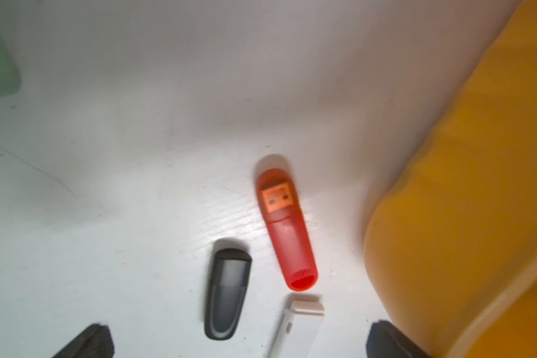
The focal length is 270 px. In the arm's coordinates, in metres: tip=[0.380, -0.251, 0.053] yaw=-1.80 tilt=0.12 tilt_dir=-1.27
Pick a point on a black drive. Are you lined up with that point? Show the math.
Black drive: at (228, 295)
Where the gripper would land: (235, 264)
Offset right in the image ≈ -0.004 m
Offset up in the image ≈ -0.018 m
Image right, in the arm's axes = (cos(yaw), sin(yaw)) = (cos(-1.80), sin(-1.80)) = (-0.227, -0.974)
Image up, in the arm's axes = (-sin(yaw), cos(yaw)) = (0.974, -0.227)
Move = offset right × image right + offset up × image up = -0.004 × (-0.227, -0.974) + (-0.018) × (0.974, -0.227) = (-0.017, 0.008) m
New position = tip + move = (0.380, -0.251) + (-0.017, 0.008) = (0.363, -0.243) m
Distance to move = √((-0.017)² + 0.008²) = 0.019 m
Lined up (within 0.02 m)? 0.019 < 0.02, so yes
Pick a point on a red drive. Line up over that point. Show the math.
Red drive: at (287, 232)
Where the gripper would land: (235, 264)
Offset right in the image ≈ 0.023 m
Offset up in the image ≈ 0.016 m
Image right, in the arm's axes = (cos(yaw), sin(yaw)) = (cos(-1.80), sin(-1.80)) = (-0.227, -0.974)
Image up, in the arm's axes = (-sin(yaw), cos(yaw)) = (0.974, -0.227)
Move = offset right × image right + offset up × image up = 0.023 × (-0.227, -0.974) + 0.016 × (0.974, -0.227) = (0.010, -0.026) m
New position = tip + move = (0.380, -0.251) + (0.010, -0.026) = (0.390, -0.277) m
Distance to move = √(0.010² + (-0.026)²) = 0.028 m
Already lined up (within 0.02 m)? 0.028 ≥ 0.02, so no
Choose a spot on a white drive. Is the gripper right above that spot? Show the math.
White drive: at (295, 337)
Where the gripper would land: (235, 264)
Offset right in the image ≈ 0.034 m
Offset up in the image ≈ -0.054 m
Image right, in the arm's axes = (cos(yaw), sin(yaw)) = (cos(-1.80), sin(-1.80)) = (-0.227, -0.974)
Image up, in the arm's axes = (-sin(yaw), cos(yaw)) = (0.974, -0.227)
Move = offset right × image right + offset up × image up = 0.034 × (-0.227, -0.974) + (-0.054) × (0.974, -0.227) = (-0.060, -0.021) m
New position = tip + move = (0.380, -0.251) + (-0.060, -0.021) = (0.320, -0.272) m
Distance to move = √((-0.060)² + (-0.021)²) = 0.064 m
Lined up (within 0.02 m)? 0.064 ≥ 0.02, so no
